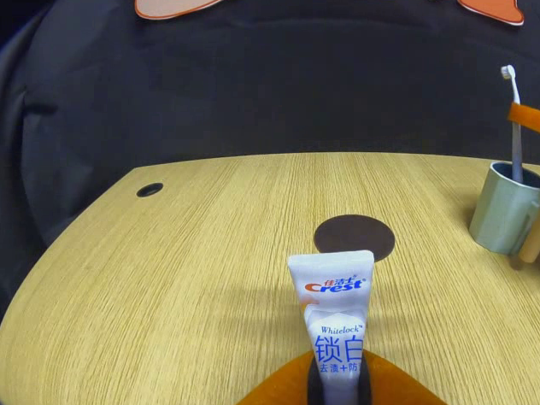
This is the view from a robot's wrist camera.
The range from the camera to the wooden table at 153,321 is 244 millimeters.
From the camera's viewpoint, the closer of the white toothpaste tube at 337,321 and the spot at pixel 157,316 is the white toothpaste tube at 337,321.
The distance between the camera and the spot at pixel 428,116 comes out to 456 millimeters.
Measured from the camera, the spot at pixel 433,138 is 485 millimeters away.
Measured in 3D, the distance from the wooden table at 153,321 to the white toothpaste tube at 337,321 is 226 millimeters.
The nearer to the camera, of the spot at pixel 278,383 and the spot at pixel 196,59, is the spot at pixel 278,383.
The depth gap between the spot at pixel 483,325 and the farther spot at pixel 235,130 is 362 millimeters.
